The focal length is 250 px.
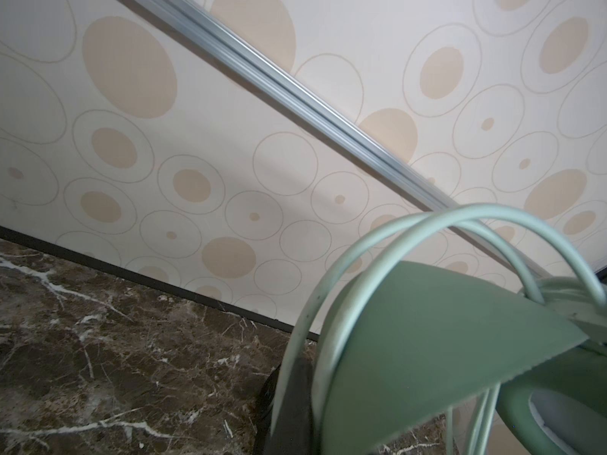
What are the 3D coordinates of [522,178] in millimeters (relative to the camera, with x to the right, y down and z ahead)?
(387, -80, 429)

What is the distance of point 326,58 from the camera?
32.6 cm

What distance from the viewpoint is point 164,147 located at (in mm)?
391

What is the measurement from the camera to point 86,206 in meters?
0.44

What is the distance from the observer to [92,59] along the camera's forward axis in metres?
0.33

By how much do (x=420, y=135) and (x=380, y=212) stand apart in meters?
0.14

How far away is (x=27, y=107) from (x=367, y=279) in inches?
19.60

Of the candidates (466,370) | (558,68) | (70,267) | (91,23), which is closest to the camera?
(466,370)

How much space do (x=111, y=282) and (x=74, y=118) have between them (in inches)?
9.90

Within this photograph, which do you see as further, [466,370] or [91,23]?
[91,23]

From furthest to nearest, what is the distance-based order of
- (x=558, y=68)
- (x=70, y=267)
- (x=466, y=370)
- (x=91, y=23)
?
(x=70, y=267) → (x=558, y=68) → (x=91, y=23) → (x=466, y=370)

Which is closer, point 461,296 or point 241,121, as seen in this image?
point 461,296

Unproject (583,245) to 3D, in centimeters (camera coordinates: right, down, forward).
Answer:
(61.3, 3.6, 52.4)

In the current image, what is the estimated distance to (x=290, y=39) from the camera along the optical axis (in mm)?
314

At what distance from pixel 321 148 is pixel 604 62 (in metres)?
0.40

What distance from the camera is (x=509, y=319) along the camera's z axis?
0.235 feet

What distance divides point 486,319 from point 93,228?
0.57m

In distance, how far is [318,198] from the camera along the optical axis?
450 millimetres

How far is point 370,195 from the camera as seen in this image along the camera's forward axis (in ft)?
1.47

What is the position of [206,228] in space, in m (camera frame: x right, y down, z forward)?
(-0.177, 0.002, 0.480)

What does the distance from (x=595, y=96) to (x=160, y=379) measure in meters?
0.77

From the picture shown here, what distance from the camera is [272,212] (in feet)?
1.53

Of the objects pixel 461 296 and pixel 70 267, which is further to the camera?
pixel 70 267
